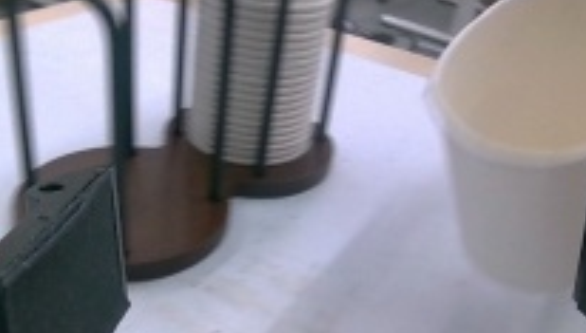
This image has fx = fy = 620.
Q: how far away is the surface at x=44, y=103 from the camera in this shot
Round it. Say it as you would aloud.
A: forty-two centimetres
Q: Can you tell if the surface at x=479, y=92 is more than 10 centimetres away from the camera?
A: yes
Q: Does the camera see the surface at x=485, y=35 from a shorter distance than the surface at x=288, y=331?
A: yes
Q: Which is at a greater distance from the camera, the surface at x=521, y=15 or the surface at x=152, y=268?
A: the surface at x=152, y=268
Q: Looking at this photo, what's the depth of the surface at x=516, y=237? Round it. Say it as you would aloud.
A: twenty centimetres
